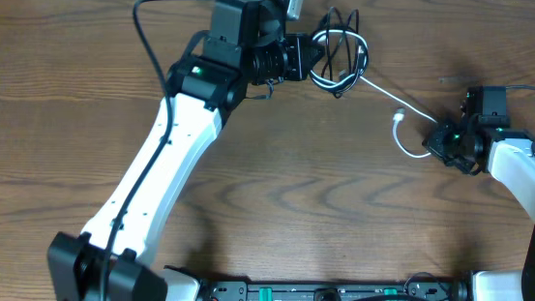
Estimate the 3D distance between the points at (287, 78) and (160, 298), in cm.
33.2
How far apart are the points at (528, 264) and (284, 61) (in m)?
0.39
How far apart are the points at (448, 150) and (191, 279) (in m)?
0.49
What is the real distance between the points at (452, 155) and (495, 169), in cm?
17.5
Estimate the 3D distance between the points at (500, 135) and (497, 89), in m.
0.10
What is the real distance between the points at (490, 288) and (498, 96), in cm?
29.2
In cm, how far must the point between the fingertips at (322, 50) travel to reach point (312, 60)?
3.9
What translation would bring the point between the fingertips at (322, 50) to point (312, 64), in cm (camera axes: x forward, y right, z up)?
-2.8, -1.7, -2.6
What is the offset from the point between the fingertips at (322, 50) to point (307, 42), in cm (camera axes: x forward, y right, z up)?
-8.9, -2.8, -0.3
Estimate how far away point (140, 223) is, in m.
0.42
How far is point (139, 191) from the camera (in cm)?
43.7
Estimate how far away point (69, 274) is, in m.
0.41
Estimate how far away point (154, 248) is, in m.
0.45
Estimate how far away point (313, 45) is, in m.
0.68
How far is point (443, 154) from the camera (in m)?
0.81
